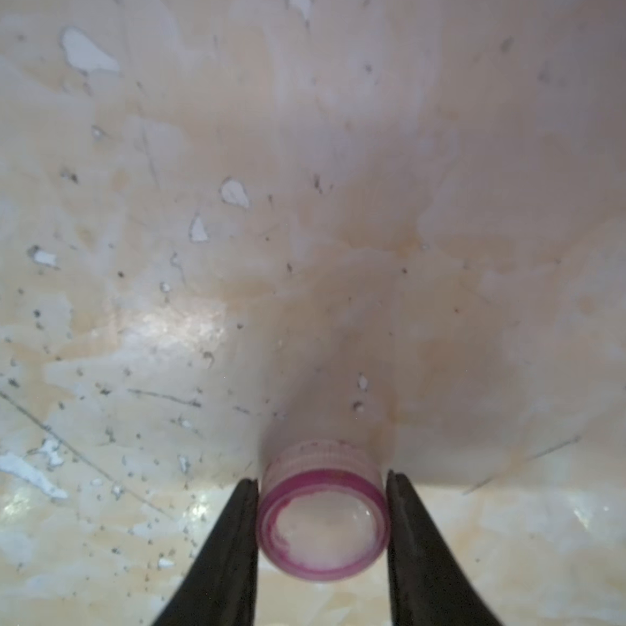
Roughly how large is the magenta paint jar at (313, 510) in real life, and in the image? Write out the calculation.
Real size: about 3.0 cm
Opposite edges: (258, 510), (386, 510)
Size in pixels = 386 - 258 = 128 px
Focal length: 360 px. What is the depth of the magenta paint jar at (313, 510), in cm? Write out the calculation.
Distance = focal length * real size / size in pixels = 360 * 3.0 / 128 = 8.4 cm
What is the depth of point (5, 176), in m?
0.08
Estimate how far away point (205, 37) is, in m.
0.07
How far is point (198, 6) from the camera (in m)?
0.07
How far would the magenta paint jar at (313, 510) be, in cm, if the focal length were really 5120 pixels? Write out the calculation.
Distance = focal length * real size / size in pixels = 5120 * 3.0 / 128 = 120.0 cm
